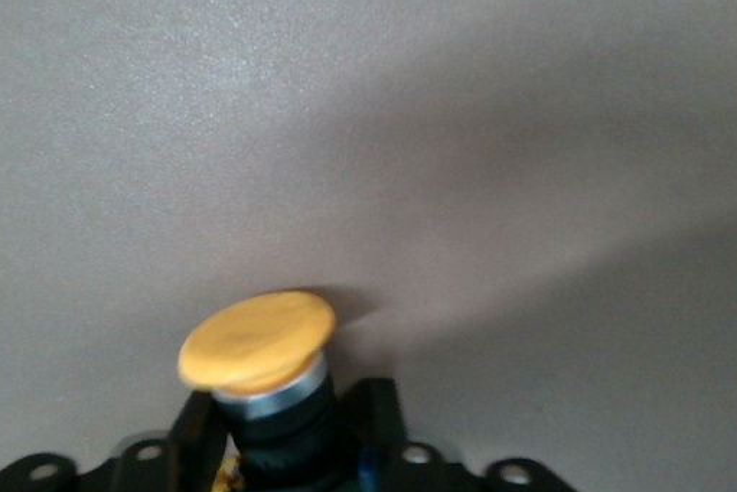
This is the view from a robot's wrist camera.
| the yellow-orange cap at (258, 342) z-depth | 13.5 cm. |
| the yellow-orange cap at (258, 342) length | 4.0 cm. |
